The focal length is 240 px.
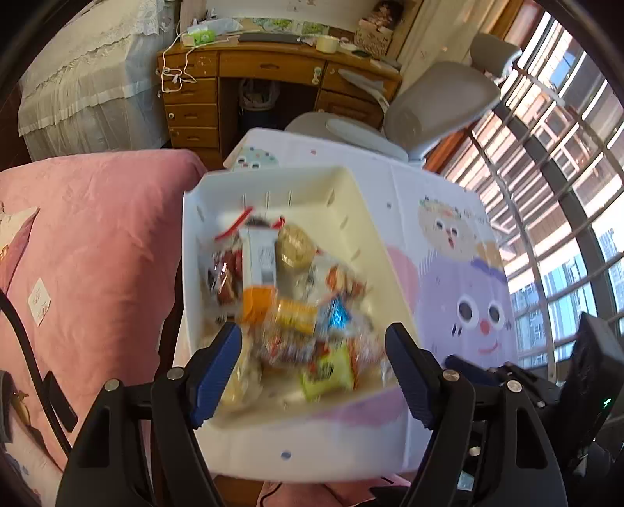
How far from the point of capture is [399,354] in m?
0.099

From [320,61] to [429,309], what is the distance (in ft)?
3.469

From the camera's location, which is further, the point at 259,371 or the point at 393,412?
the point at 393,412

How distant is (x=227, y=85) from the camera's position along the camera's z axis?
0.976m

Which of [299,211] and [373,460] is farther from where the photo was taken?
[299,211]

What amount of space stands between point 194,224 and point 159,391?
0.291m

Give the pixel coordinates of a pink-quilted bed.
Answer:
(98, 234)

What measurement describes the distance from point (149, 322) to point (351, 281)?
493mm

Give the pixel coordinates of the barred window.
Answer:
(554,164)

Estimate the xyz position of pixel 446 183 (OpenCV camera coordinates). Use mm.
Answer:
(373, -224, 561)

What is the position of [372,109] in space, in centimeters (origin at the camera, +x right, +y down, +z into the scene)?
(30.1, -76.1, 98.0)

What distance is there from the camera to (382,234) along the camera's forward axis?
42.5 centimetres

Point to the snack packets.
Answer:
(289,296)

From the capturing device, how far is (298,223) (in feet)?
1.304

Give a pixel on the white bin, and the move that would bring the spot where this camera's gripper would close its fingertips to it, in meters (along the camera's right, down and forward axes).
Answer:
[308,178], offset (-0.003, -0.171, 0.233)

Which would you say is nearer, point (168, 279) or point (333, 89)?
point (168, 279)

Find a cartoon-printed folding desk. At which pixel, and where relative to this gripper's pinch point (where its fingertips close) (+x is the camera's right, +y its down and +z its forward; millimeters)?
(449, 242), offset (298, -83, 327)

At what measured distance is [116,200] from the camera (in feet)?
1.567

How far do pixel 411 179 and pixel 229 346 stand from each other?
22.14 inches

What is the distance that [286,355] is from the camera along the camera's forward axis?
0.799 feet

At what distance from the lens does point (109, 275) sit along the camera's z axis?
40.4 centimetres

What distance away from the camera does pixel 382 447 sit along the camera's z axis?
10.41 inches
